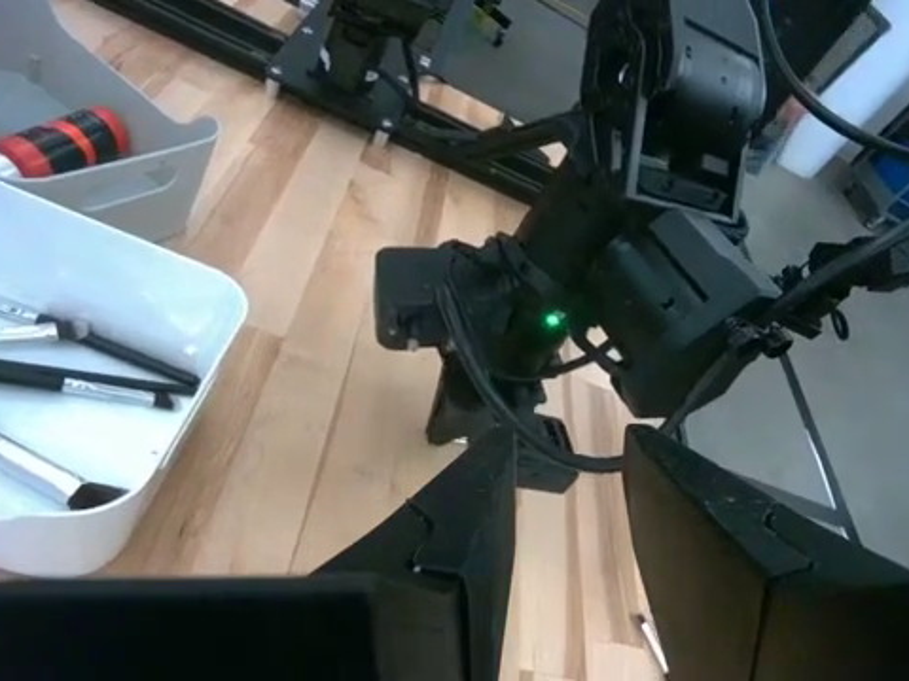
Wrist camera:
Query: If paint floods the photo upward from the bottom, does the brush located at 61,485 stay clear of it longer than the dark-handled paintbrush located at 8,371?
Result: no
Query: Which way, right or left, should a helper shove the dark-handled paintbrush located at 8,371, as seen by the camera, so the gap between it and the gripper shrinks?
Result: right
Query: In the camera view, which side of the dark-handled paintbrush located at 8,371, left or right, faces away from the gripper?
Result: left
